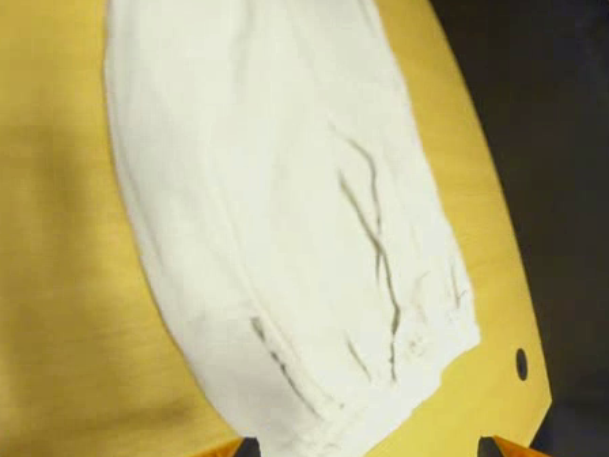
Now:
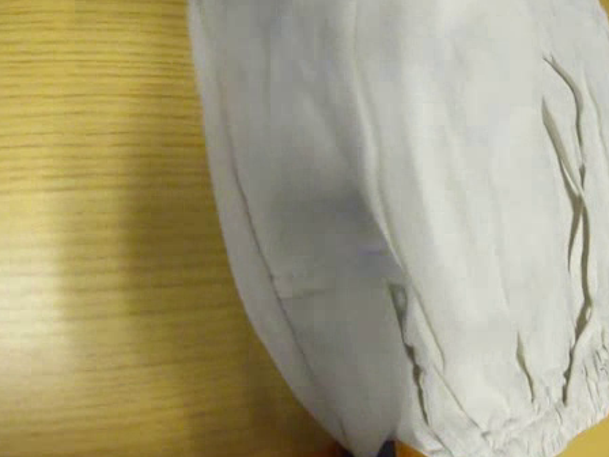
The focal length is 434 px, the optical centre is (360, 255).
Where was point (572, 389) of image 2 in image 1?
[399, 370]
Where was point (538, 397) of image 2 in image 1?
[374, 378]
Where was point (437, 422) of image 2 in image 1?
[306, 397]
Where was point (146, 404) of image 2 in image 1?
[137, 395]
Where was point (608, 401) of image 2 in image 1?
[434, 377]
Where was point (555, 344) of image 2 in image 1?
[377, 341]
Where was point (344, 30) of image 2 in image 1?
[205, 157]
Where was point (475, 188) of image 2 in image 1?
[295, 245]
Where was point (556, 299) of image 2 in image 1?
[371, 311]
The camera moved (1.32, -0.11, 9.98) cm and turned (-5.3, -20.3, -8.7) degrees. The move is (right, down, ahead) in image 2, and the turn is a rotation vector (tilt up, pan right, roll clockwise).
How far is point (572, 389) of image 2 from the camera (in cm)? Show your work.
Same point in image 1: (399, 370)
Lens distortion: too large to triangulate
Depth ≈ 19.4 cm
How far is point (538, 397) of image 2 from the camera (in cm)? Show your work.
Same point in image 1: (374, 378)
Lens distortion: too large to triangulate
Depth ≈ 17.6 cm
